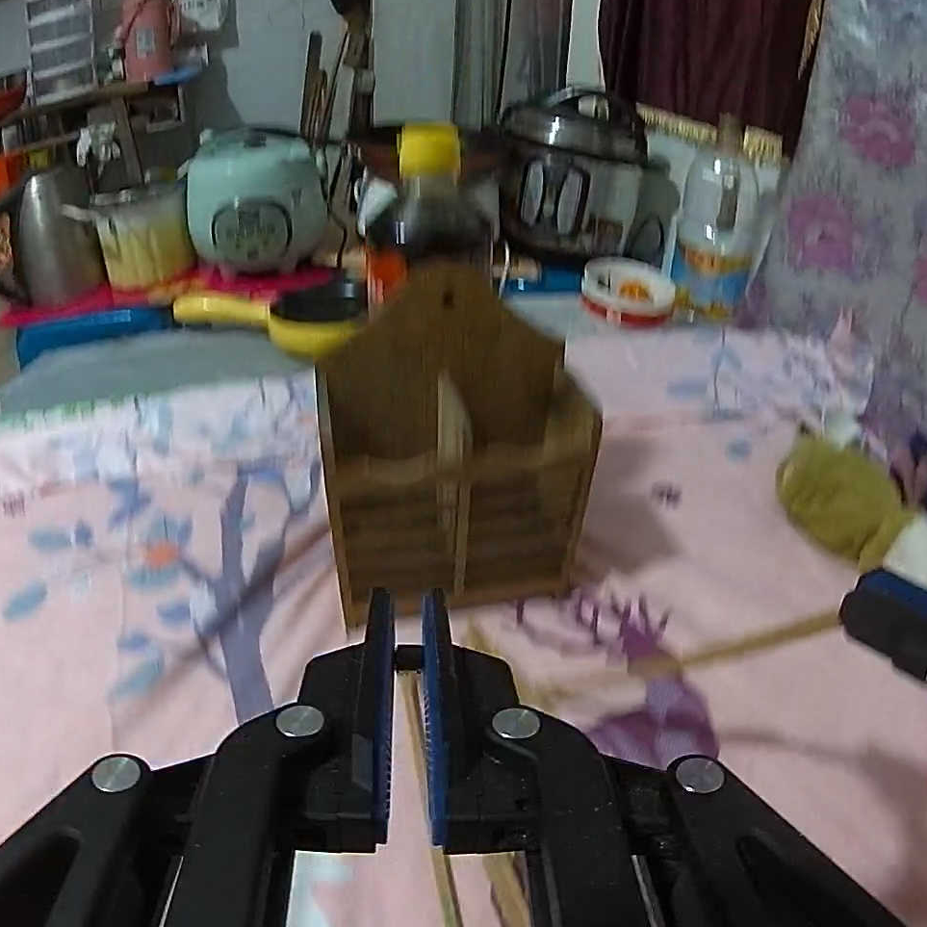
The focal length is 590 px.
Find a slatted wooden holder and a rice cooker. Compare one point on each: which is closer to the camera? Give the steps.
Slatted wooden holder: at (461, 434), depth: about 28.8 cm
Rice cooker: at (258, 213), depth: about 76.3 cm
Depths: 28.8 < 76.3
Closer: slatted wooden holder
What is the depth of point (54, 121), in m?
1.50
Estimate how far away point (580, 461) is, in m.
0.31
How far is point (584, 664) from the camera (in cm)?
32.0
